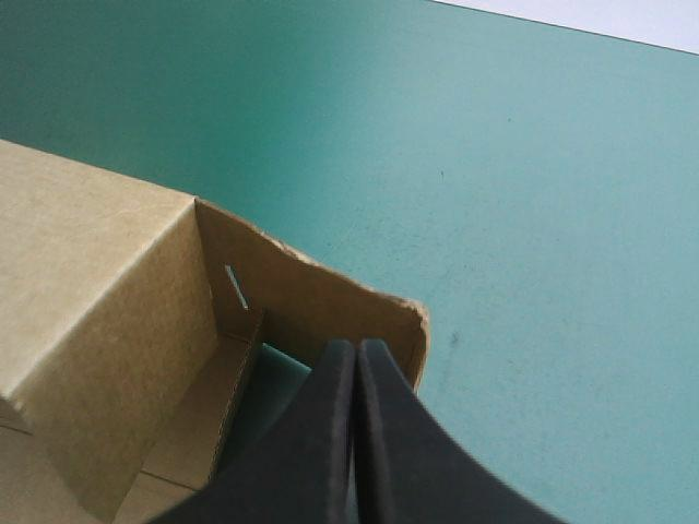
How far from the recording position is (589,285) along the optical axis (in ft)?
1.333

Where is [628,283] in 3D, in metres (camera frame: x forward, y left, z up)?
(0.408, -0.210, -0.035)

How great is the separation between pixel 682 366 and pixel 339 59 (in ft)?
1.255

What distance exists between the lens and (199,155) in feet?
1.517

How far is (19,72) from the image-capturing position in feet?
1.666

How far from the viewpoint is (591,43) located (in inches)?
21.15

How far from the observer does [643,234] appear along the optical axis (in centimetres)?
42.9

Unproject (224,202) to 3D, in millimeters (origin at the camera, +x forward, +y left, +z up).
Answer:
(439, 101, 28)

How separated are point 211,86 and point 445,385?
33.6 cm

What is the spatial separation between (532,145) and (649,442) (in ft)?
0.809

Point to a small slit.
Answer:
(235, 284)

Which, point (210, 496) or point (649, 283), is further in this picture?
point (649, 283)

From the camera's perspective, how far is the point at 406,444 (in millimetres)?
78

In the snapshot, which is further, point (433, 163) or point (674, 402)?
point (433, 163)

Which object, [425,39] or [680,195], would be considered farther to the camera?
[425,39]

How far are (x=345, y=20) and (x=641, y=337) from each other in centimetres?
39.5

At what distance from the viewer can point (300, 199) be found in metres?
0.441

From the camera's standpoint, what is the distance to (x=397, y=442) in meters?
0.079
